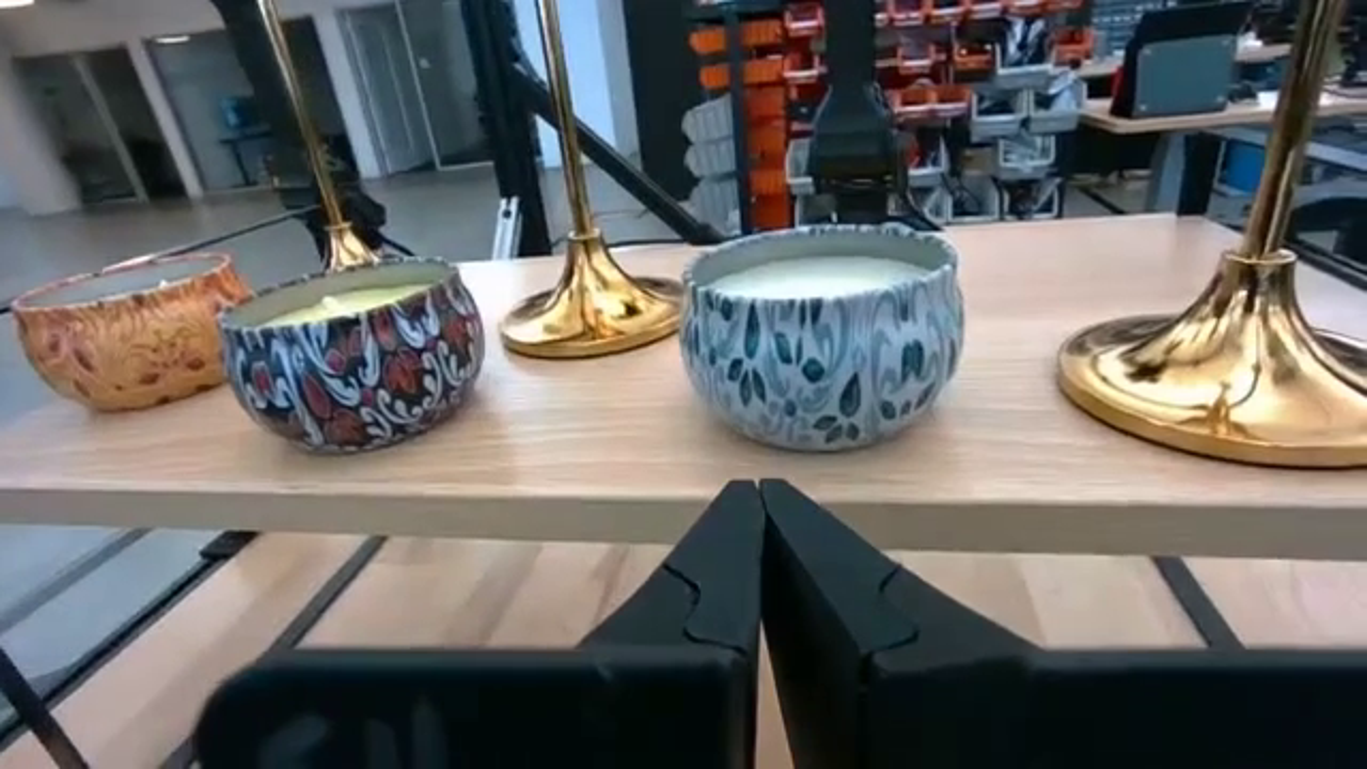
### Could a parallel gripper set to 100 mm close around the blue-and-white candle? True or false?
true

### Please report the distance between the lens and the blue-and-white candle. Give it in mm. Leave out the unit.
130

